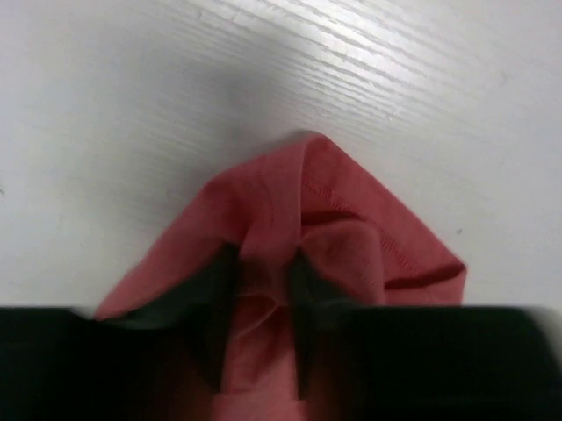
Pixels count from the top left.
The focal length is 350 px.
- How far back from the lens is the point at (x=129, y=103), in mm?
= 132
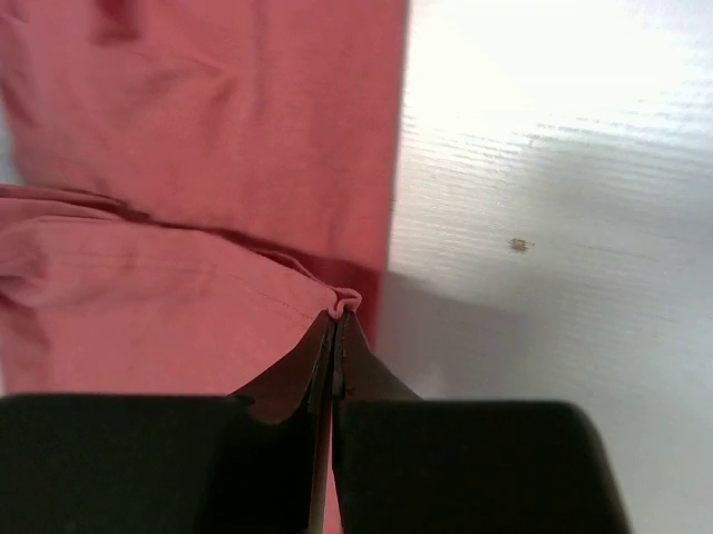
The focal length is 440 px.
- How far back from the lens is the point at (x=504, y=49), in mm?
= 155
